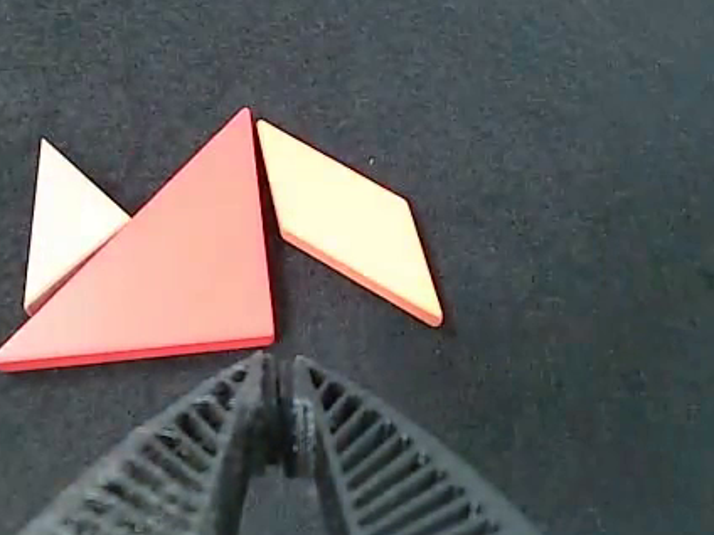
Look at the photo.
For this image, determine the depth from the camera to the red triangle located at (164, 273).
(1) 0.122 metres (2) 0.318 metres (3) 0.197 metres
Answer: 3
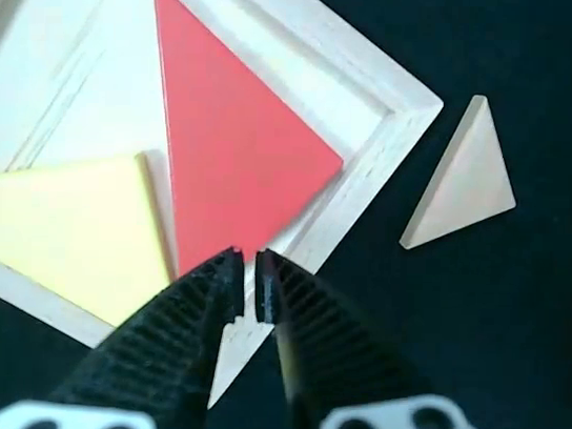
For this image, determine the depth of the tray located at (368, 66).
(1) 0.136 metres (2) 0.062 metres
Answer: 1
